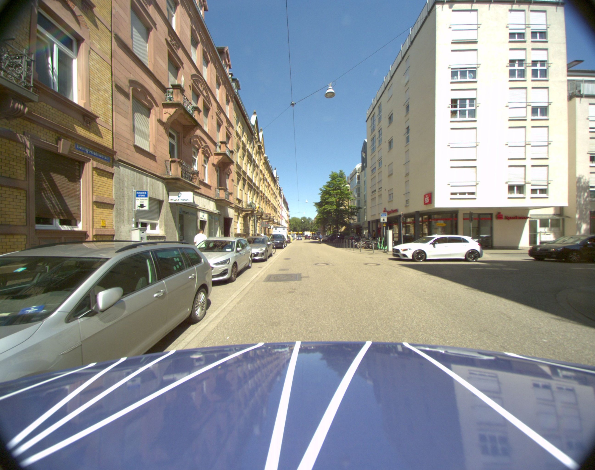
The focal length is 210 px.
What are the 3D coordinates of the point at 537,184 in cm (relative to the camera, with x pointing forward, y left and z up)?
(1442, -1649, 365)

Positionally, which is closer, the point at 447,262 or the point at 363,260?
the point at 447,262

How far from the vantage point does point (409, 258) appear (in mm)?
10854

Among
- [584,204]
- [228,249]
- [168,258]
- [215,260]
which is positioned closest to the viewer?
[168,258]

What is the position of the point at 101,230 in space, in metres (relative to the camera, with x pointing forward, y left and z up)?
(6.86, 6.49, 0.21)

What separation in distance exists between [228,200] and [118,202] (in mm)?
9856

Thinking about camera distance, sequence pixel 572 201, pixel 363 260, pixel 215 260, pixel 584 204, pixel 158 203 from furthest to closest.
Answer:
pixel 584 204 > pixel 572 201 > pixel 363 260 > pixel 158 203 > pixel 215 260

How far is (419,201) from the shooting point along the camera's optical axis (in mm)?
17106

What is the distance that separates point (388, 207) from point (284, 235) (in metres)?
12.1

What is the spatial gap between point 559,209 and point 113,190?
97.2ft

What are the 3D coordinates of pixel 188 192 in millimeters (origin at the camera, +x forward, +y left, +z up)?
(12167, 6410, 2625)

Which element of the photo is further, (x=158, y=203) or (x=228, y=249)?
(x=158, y=203)

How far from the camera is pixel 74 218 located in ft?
19.9

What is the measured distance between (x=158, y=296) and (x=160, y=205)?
28.4 feet

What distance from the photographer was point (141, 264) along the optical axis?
2.74m

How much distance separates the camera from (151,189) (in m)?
9.21

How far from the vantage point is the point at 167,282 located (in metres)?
3.06

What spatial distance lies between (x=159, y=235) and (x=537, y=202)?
23.5m

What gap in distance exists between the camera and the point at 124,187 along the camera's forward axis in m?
7.55

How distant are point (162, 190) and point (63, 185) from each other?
4.14 metres

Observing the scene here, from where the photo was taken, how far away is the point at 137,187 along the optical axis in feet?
27.4

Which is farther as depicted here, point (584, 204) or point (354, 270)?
point (584, 204)

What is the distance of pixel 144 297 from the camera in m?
2.52
